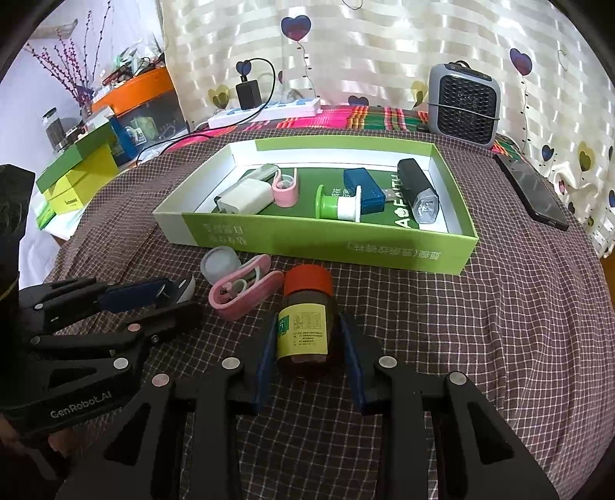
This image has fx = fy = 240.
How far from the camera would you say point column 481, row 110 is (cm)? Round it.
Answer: It's about 22 centimeters away.
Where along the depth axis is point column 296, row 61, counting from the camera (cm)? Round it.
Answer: Its depth is about 39 centimeters.
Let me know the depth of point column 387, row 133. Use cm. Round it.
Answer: Its depth is about 31 centimeters.
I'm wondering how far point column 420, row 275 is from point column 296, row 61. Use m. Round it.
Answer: My estimate is 0.51 meters.
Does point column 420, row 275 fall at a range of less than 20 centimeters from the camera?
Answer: Yes.
